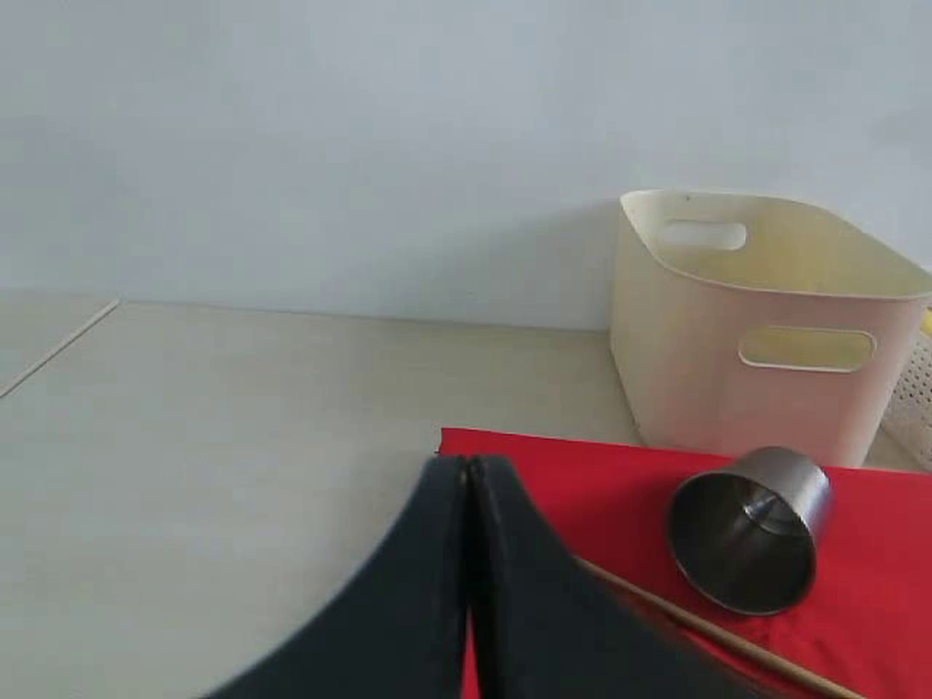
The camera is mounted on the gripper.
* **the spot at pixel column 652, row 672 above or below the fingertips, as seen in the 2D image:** below
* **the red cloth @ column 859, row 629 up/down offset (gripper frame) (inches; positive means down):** 7.6
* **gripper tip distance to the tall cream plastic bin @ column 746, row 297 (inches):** 13.7
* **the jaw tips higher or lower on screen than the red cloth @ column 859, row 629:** higher
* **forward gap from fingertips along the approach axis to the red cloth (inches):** 6.9
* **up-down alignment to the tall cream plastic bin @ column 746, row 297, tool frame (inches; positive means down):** 2.6
